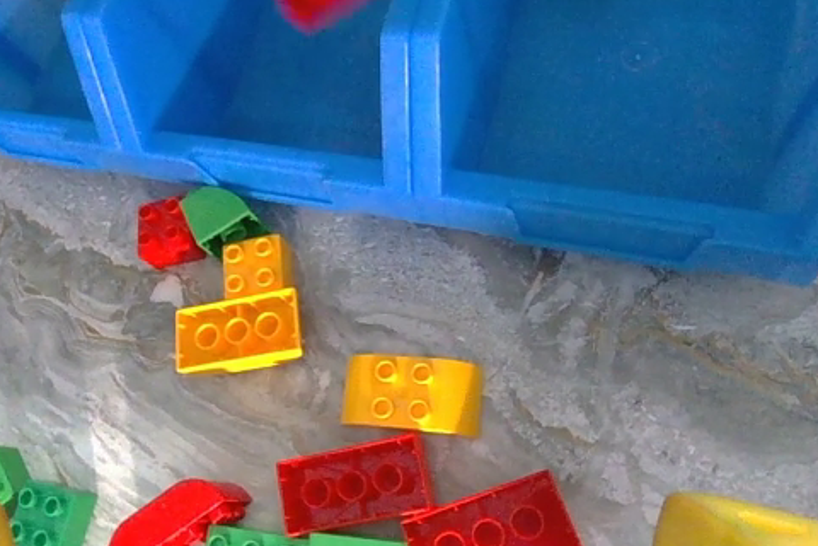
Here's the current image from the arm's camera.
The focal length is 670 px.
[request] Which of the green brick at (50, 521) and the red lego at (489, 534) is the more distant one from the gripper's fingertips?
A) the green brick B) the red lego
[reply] A
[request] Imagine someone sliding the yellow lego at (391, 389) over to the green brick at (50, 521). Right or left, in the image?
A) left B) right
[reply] A
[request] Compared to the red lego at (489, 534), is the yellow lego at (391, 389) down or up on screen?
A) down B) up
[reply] B
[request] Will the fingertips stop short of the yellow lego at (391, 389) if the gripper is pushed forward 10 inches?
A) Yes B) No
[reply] B
